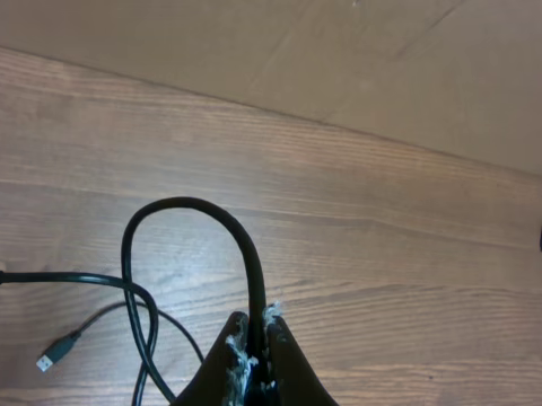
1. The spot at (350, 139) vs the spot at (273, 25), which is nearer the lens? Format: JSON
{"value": "spot at (273, 25)"}
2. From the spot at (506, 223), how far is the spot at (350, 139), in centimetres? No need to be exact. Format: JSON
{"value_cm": 39}
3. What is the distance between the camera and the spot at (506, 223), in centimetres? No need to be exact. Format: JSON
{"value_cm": 75}
